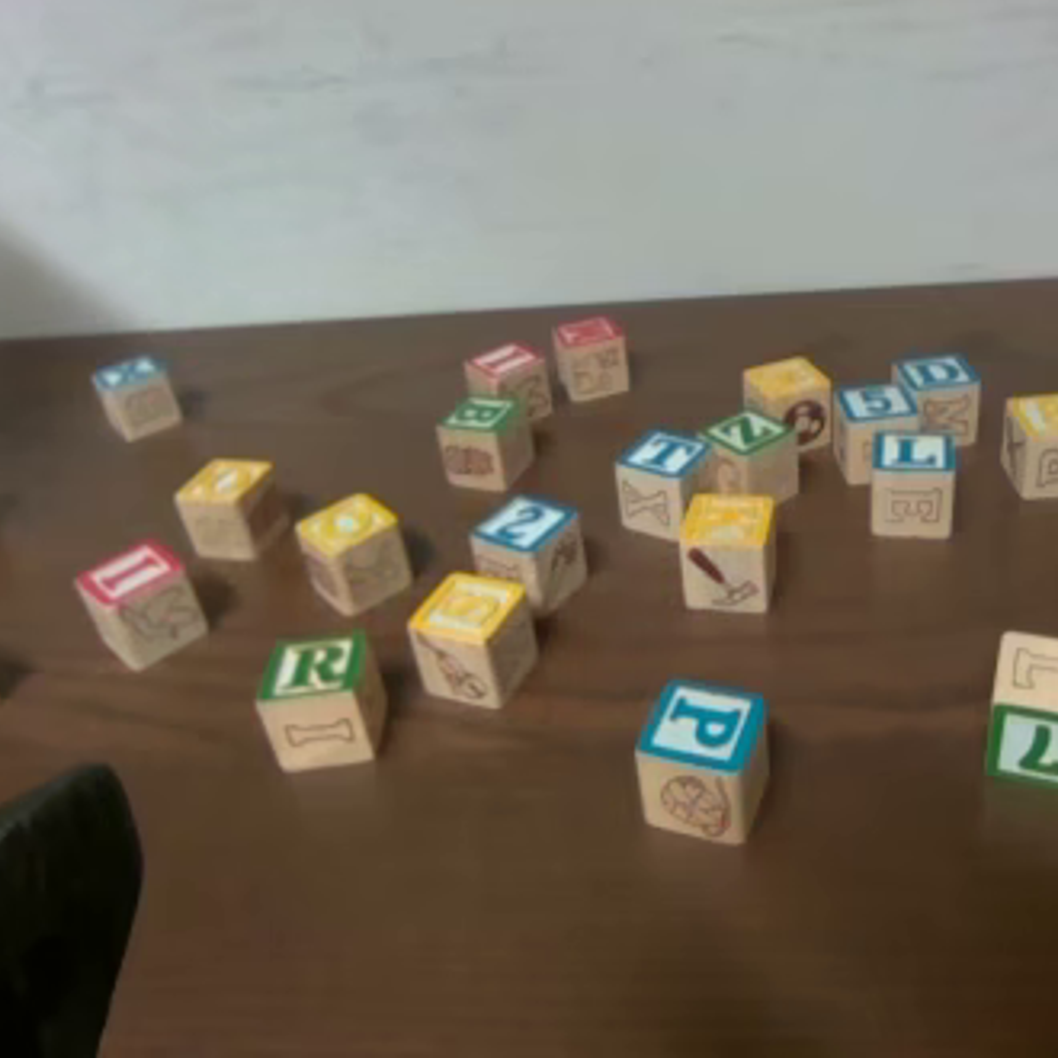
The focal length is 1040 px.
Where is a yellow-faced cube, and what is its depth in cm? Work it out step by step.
Location: (472, 623)
Opposite edges: (412, 627), (538, 652)
Apparent size = √((538 - 412)² + (652 - 627)²) = 128 px
Real size ≈ 4.3 cm
Depth = focal length × real size / apparent size = 1040 × 4.3 / 128 = 34.9 cm
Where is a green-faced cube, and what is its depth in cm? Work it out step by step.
Location: (322, 703)
Opposite edges: (313, 638), (330, 765)
Apparent size = √((330 - 313)² + (765 - 638)²) = 128 px
Real size ≈ 4.0 cm
Depth = focal length × real size / apparent size = 1040 × 4.0 / 128 = 32.5 cm
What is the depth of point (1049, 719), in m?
0.283
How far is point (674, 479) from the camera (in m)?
0.395
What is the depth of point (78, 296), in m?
0.650
